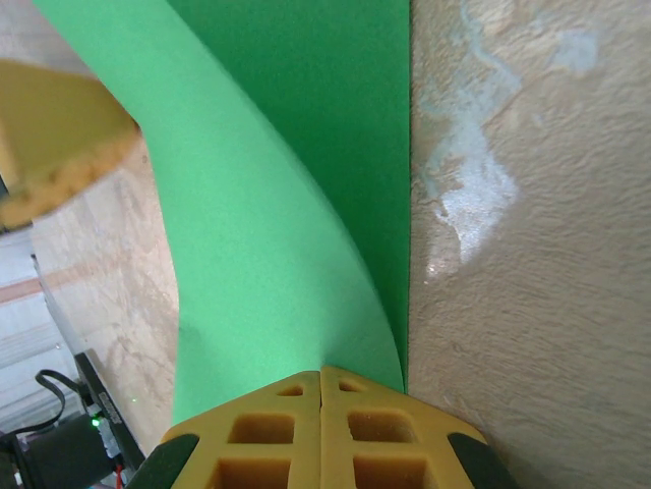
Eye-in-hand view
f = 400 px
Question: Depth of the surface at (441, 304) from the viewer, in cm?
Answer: I'd say 6.3 cm.

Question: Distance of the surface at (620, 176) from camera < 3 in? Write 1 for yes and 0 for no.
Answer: 1

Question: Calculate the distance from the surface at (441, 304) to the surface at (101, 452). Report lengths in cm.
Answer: Straight line: 40.6 cm.

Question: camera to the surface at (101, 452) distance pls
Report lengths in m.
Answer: That's 0.356 m.

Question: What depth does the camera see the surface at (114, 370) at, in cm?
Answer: That's 32.4 cm.

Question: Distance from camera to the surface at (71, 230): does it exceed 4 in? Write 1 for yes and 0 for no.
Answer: 1

